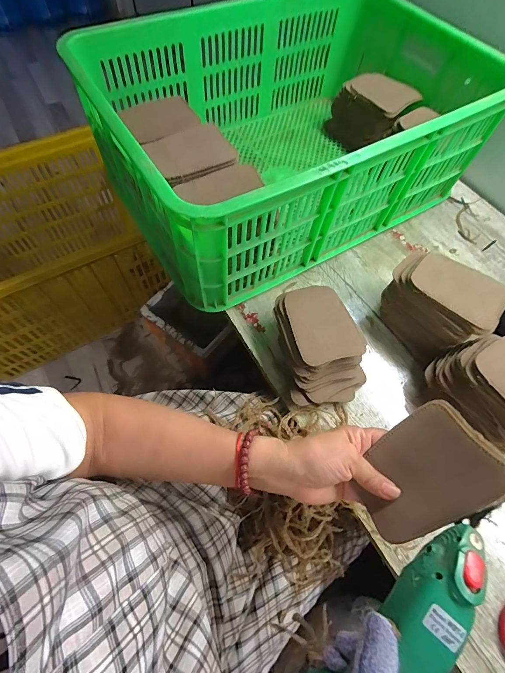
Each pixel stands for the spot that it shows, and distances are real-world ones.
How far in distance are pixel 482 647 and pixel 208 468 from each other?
35.8 cm

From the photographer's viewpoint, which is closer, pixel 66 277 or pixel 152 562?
pixel 152 562

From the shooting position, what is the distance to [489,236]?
63.6 centimetres

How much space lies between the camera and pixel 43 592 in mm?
129

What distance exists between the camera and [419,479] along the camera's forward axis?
0.273 metres

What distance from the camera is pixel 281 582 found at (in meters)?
0.372

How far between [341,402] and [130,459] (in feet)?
0.938

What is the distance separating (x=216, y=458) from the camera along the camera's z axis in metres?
0.285

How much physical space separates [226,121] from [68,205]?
77.4 centimetres

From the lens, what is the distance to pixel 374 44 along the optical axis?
2.363 ft

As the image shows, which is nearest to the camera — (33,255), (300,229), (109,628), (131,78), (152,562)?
(109,628)

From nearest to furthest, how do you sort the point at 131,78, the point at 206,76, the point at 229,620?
1. the point at 229,620
2. the point at 131,78
3. the point at 206,76

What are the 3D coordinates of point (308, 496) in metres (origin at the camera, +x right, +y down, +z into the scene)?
(0.053, 0.155, 0.289)

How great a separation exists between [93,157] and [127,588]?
1.332m

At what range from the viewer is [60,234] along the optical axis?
4.106ft

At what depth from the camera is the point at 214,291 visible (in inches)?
18.52

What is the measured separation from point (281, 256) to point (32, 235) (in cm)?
115.6

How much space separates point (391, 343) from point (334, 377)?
13.7 centimetres

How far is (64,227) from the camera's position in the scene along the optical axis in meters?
1.254

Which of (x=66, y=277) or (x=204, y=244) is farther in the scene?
(x=66, y=277)

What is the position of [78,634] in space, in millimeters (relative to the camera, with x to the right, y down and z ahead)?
(-91, 156, 148)

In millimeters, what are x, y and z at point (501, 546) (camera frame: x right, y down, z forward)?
(301, 256, 364)
